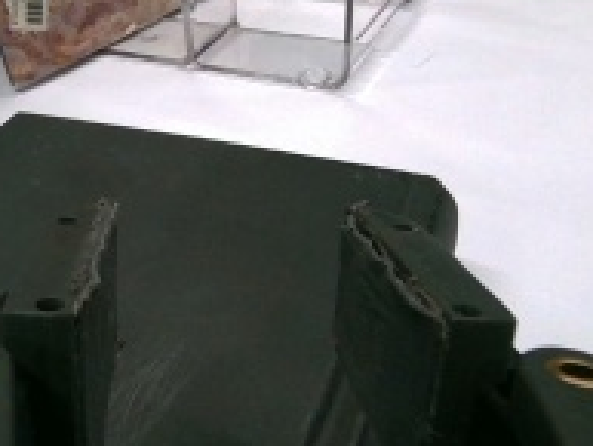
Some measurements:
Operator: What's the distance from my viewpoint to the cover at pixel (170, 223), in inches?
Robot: Roughly 7.1in
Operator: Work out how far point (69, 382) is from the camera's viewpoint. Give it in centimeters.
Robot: Roughly 7.1cm
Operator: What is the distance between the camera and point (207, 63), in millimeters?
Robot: Roughly 331mm
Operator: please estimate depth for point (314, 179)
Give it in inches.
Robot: Roughly 7.7in
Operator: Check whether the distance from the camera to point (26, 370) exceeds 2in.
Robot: Yes
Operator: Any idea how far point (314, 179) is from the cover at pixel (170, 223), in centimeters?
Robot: Roughly 4.3cm
